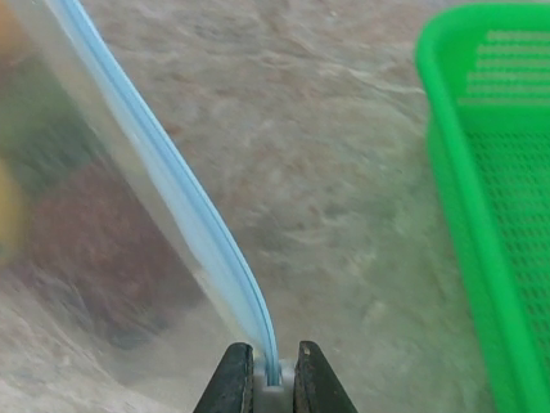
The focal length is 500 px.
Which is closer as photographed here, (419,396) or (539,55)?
(419,396)

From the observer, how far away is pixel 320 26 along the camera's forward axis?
494 millimetres

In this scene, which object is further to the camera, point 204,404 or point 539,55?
point 539,55

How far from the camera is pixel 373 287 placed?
35.3 cm

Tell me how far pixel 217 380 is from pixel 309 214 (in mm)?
306

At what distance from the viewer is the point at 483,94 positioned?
41.9cm

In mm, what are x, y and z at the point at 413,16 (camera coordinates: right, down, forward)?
(142, -197, 513)

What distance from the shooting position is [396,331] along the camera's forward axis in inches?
13.33

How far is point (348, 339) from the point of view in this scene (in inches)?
13.12

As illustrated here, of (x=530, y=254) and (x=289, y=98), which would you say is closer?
(x=530, y=254)

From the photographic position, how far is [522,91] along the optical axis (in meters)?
0.421

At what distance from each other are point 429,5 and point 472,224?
340 millimetres

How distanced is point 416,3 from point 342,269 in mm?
325

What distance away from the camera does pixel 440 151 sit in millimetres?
362

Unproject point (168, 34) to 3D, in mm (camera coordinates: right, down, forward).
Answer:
(-102, -165, 472)

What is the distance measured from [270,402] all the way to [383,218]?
12.90 inches

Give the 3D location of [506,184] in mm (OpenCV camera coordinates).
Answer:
(185, -18, 404)

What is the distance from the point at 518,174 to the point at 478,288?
14.1 centimetres

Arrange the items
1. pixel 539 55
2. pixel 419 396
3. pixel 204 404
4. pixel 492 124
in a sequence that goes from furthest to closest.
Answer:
pixel 492 124, pixel 539 55, pixel 419 396, pixel 204 404

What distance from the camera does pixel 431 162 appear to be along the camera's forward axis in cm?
41.4

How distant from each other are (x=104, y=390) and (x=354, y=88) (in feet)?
1.037

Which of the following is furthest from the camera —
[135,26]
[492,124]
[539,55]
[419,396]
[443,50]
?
[135,26]

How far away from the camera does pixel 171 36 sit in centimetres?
47.0
